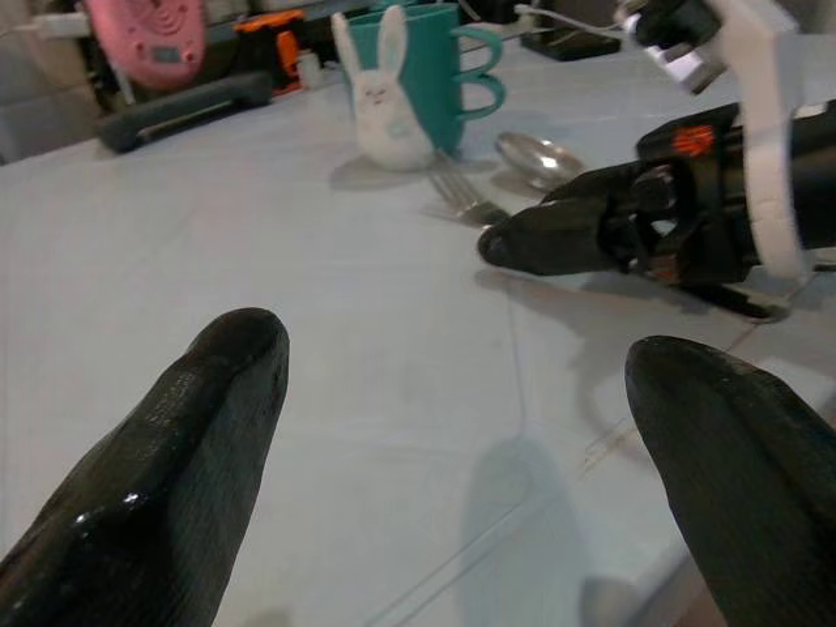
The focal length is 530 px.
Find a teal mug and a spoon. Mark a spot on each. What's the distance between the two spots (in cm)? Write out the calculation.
Teal mug: pixel (399, 52), depth ≈ 31.5 cm
Spoon: pixel (546, 166), depth ≈ 30.9 cm
Offset in the image plane ≈ 11.1 cm
Depth offset = 31.5 - 30.9 = 0.6 cm
Distance = √(offset in the image plane² + depth offset²) = √(11.1² + 0.6²) = 11.1 cm
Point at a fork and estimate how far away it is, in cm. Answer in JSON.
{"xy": [468, 205], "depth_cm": 31.3}
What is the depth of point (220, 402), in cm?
6.9
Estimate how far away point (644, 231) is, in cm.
18.7
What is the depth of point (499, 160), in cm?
36.6
